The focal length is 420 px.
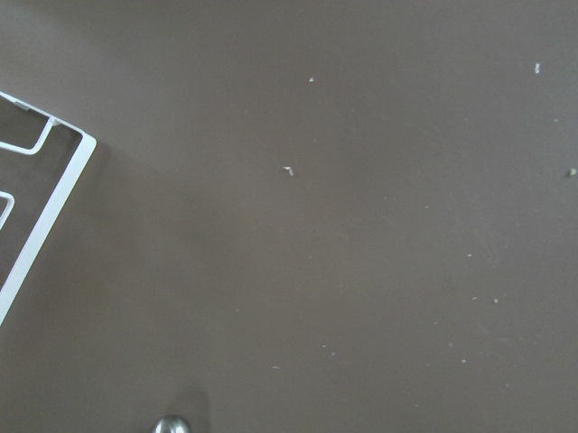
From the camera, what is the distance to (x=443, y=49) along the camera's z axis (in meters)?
0.277

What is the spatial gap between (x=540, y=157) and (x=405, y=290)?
0.121 m

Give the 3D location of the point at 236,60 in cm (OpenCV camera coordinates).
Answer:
(-3.6, -10.6, 28.2)

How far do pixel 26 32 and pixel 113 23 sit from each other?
62 mm

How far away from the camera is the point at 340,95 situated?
0.276 m

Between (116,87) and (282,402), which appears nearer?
(282,402)

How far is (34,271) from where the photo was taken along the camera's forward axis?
0.268 metres

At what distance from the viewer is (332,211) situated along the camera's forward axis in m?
0.266

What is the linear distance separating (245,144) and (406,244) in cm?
12.1

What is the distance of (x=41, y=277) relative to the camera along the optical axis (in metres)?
0.268

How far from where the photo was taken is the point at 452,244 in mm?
261

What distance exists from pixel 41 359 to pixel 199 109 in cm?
18.7

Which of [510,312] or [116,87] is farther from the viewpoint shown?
[116,87]

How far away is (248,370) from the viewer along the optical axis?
0.838ft

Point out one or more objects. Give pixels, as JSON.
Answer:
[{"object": "white wire rack", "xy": [50, 219]}]

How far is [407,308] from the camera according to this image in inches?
10.10

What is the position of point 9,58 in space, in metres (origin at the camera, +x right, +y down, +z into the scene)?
(-0.194, -0.111, 0.289)
